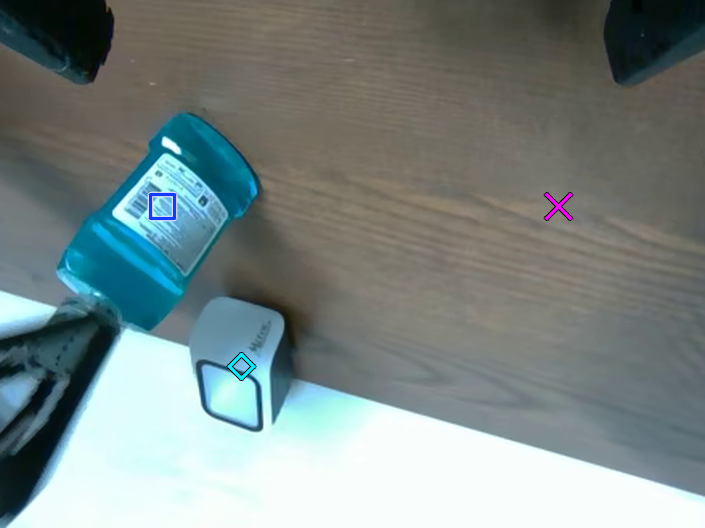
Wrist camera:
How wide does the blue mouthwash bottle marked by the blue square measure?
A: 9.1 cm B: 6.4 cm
B: 6.4 cm
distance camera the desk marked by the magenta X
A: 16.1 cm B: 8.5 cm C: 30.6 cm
C: 30.6 cm
